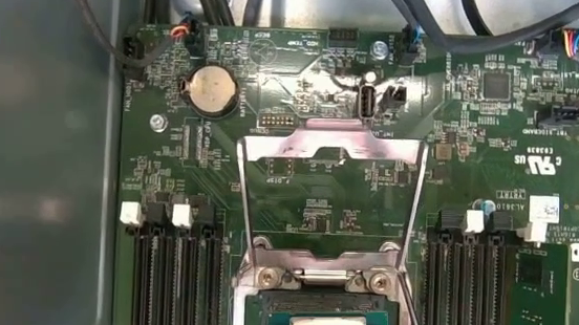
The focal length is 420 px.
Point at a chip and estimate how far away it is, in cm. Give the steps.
Position in the image: (494, 81)
Edge pixels: (483, 85), (510, 85)
Size in pixels = 510 - 483 = 27 px
Actual size: about 1.2 cm
Depth = focal length * actual size / size in pixels = 420 * 1.2 / 27 = 18.7 cm
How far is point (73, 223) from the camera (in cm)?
15.2
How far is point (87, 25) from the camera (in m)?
0.155
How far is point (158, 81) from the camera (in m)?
0.181
